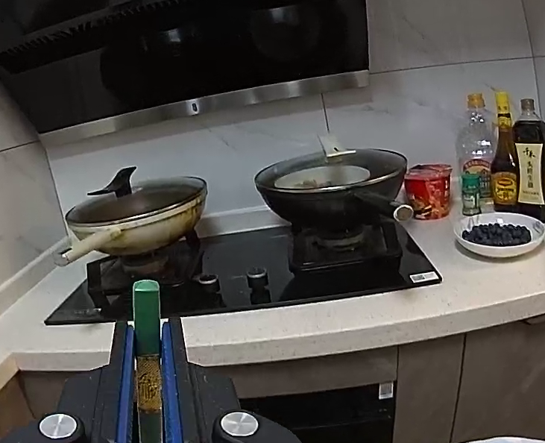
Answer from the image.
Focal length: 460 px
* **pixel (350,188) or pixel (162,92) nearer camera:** pixel (350,188)
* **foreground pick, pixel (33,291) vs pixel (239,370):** pixel (239,370)
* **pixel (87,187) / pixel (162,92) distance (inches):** 15
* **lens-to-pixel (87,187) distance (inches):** 49
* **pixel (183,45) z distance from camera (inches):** 40
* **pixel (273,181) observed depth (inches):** 37
